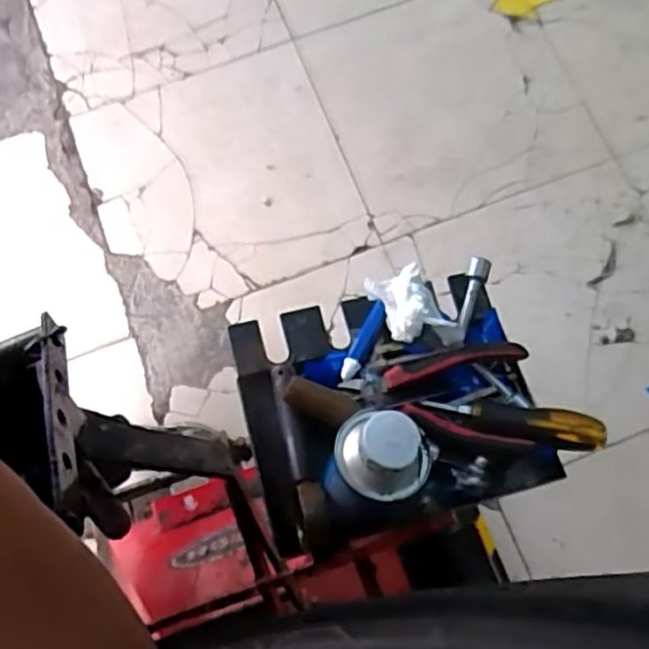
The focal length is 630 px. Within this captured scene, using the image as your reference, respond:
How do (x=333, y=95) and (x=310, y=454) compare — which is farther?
(x=333, y=95)

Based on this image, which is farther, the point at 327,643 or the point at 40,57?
the point at 40,57

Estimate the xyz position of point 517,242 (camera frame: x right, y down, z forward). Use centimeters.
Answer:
(44.7, -18.9, 145.6)

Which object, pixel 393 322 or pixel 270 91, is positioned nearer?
pixel 393 322

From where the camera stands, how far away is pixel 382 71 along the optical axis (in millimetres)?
1604

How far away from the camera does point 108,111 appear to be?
1535mm

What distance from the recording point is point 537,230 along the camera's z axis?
147.1 centimetres

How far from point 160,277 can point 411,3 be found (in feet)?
3.218

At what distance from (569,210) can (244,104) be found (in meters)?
0.817

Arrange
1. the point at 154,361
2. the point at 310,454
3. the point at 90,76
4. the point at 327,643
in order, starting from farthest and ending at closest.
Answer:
the point at 90,76
the point at 154,361
the point at 310,454
the point at 327,643

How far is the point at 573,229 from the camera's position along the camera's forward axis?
147.1cm

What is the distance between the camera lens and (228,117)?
1521 millimetres

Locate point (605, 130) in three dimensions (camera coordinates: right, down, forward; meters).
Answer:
(0.689, -0.476, 1.545)

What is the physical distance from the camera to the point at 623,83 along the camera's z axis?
1598mm

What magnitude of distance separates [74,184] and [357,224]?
0.675 m

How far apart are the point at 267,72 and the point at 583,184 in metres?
0.807

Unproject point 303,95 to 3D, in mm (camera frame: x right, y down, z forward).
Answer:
(-50, -557, 1529)

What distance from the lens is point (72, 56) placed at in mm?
1587

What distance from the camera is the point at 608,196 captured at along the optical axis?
149.5 centimetres

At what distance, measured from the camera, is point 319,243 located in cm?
149.9

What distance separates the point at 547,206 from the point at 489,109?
312 mm

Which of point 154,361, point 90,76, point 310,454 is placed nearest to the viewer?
point 310,454

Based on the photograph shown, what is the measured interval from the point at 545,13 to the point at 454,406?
1.549 m
